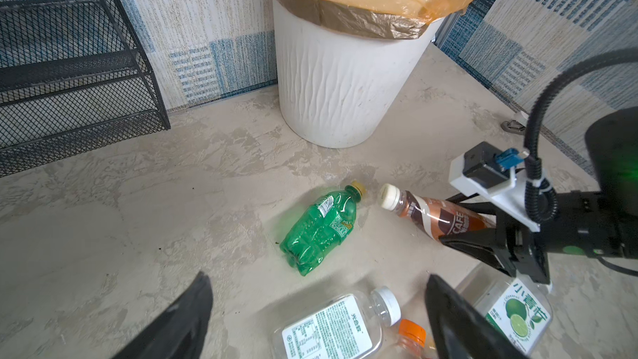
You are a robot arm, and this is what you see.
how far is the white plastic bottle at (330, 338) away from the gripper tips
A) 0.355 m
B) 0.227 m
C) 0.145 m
B
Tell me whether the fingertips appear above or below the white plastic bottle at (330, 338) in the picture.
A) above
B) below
A
